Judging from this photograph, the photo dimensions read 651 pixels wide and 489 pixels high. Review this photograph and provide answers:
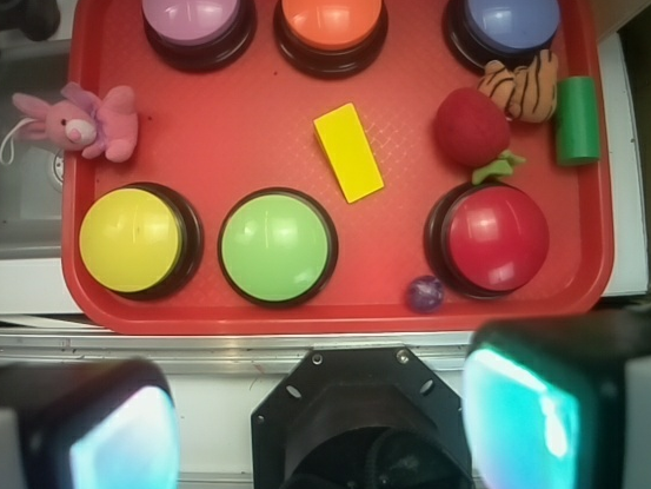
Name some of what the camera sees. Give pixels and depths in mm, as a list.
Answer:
- plush strawberry [472, 126]: 257 mm
- tiger toy [520, 84]: 261 mm
- yellow button [132, 239]: 257 mm
- light green button [274, 246]: 253 mm
- red tray [98, 308]: 277 mm
- purple ball [425, 296]: 270 mm

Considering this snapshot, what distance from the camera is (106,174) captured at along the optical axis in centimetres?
29.0

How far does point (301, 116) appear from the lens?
292 millimetres

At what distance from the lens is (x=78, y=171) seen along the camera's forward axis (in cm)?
27.9

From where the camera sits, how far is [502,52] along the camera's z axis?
0.27m

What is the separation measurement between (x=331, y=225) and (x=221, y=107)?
0.12 metres

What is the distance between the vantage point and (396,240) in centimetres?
28.8

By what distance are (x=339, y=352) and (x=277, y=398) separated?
5.5 cm

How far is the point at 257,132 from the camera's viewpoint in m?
0.29

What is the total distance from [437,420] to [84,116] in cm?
31.8

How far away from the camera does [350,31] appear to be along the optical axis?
0.26 metres

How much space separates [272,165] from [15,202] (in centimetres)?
20.8

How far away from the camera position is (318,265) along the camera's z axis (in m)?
0.26

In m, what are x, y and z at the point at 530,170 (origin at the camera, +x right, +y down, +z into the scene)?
(0.157, -0.057, 0.292)

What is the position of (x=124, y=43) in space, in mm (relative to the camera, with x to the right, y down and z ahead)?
(-159, -159, 294)
